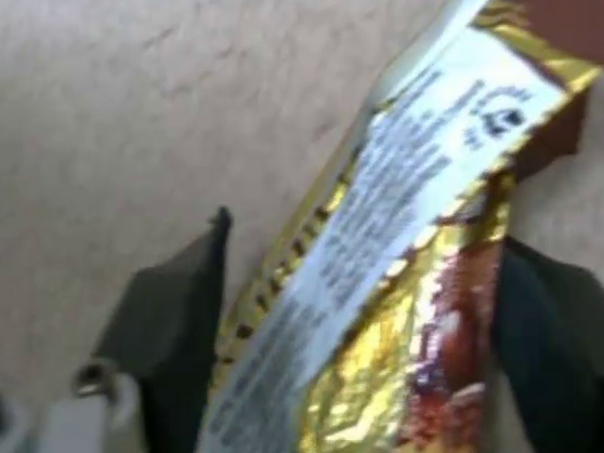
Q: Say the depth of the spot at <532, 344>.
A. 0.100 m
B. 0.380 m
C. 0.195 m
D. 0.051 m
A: A.
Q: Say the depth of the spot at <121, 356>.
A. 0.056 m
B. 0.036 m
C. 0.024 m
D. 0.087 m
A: D.
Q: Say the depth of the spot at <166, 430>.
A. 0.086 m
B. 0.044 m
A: A.
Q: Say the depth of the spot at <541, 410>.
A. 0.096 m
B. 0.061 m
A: A.
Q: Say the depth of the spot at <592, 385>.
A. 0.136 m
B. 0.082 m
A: B.
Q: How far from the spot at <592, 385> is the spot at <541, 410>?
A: 0.016 m
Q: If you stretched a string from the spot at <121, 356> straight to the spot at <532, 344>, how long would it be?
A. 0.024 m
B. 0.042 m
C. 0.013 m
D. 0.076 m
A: D.
